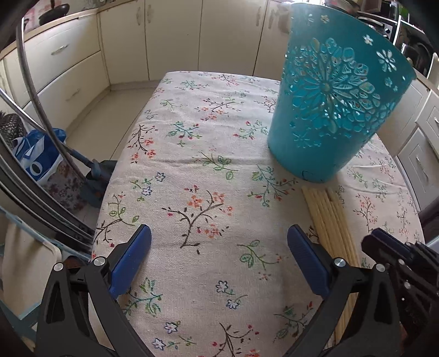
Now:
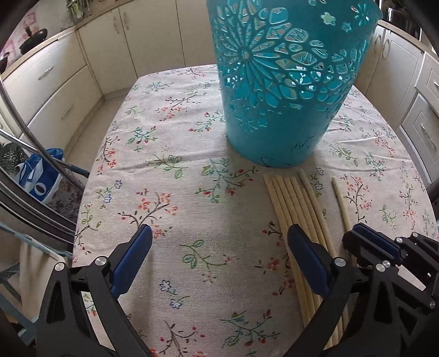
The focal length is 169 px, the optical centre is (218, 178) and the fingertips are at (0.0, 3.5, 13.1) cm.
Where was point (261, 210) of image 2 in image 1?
[302, 216]
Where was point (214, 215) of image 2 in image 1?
[266, 218]
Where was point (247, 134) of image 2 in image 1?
[298, 149]
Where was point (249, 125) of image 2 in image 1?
[304, 142]
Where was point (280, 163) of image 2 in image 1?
[317, 179]
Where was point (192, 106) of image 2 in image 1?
[233, 112]
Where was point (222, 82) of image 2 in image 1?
[285, 100]
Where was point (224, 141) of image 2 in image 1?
[267, 152]
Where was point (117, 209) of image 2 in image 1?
[160, 203]
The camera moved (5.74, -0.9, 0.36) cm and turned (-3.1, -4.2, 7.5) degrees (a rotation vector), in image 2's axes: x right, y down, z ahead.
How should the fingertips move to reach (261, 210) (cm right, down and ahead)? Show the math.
Same point in image 1: (302, 216)
Lens distortion: too large to triangulate
Depth by eye ≈ 13.1 cm
Right of the camera ≈ 3.5 cm
Down from the camera ≈ 2.6 cm
Offset = (right, down, depth) − fingertips = (3.5, 2.6, 13.1) − (0.0, 3.5, 13.1) = (3.5, -0.9, 0.0) cm
Is that point where the fingertips would close? maybe
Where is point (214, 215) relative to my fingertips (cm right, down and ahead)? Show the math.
Same point in image 1: (266, 218)
Lens distortion: small
Without the rotation = (266, 218) rotated by (3.1, 4.2, -7.5) degrees = (283, 202)
Disparity in x = 283 − 214 = 69 px
Pixels from centre = 283 − 218 = 65 px
Depth = (focal length × move right − pixels from centre × move ahead) ÷ disparity = (169 × 5.74 − 65 × 0.36) ÷ 69 = (970.06 − 23.4) ÷ 69 = 946.66 ÷ 69 = 13.7 cm
Right of the camera = (x − centre x) × depth ÷ focal length = (214 − 218) × 13.7 ÷ 169 = -0.3 cm
Down from the camera = (y − centre y) × depth ÷ focal length = (215 − 178) × 13.7 ÷ 169 = 3.0 cm
Offset = (right, down, depth) − fingertips = (-0.3, 3.0, 13.7) − (0.0, 3.5, 13.1) = (-0.3, -0.5, 0.6) cm
Is that point where the fingertips would close? maybe
